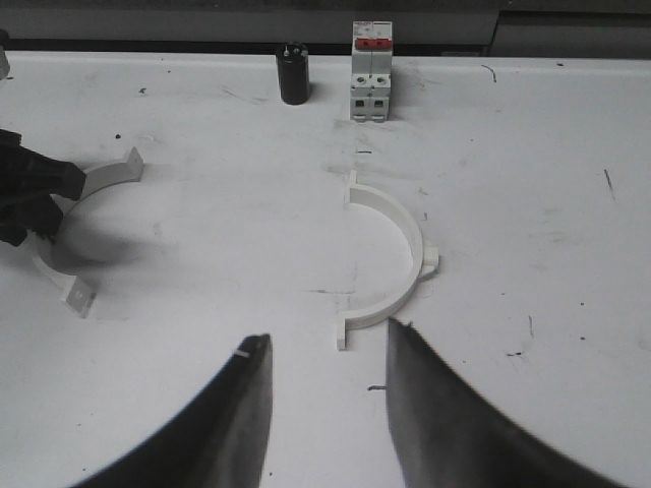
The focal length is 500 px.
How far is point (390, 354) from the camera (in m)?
0.105
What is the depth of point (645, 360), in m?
0.346
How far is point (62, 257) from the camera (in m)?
0.406
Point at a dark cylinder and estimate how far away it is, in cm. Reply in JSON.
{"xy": [292, 53], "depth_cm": 45.7}
